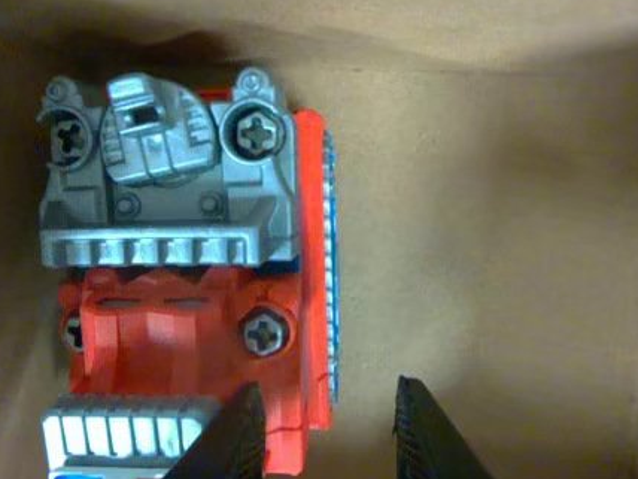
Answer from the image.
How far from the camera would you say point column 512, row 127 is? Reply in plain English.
The estimated depth of point column 512, row 127 from the camera is 0.153 metres.
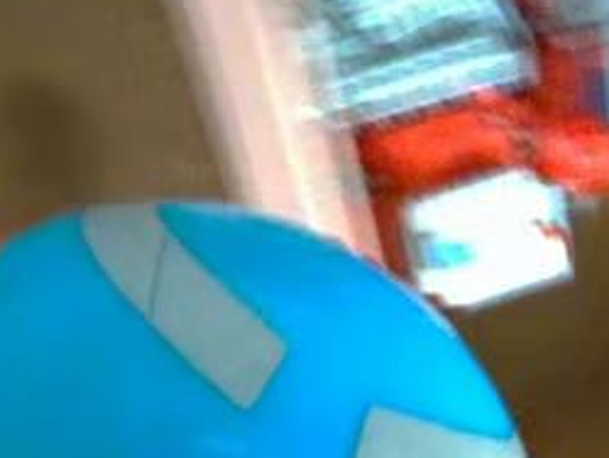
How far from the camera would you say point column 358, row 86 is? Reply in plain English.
The estimated depth of point column 358, row 86 from the camera is 0.208 metres.
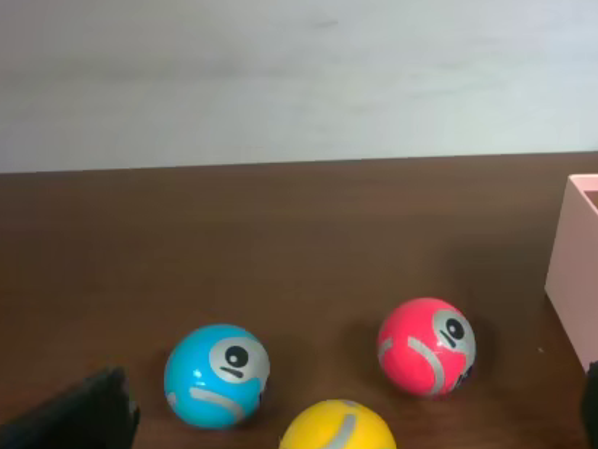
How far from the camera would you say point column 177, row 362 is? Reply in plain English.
The estimated depth of point column 177, row 362 from the camera is 0.267 metres.
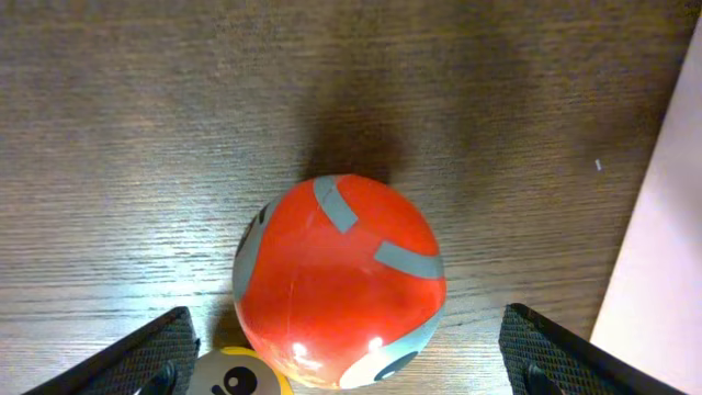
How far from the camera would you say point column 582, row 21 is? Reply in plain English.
The estimated depth of point column 582, row 21 from the camera is 0.100 metres.
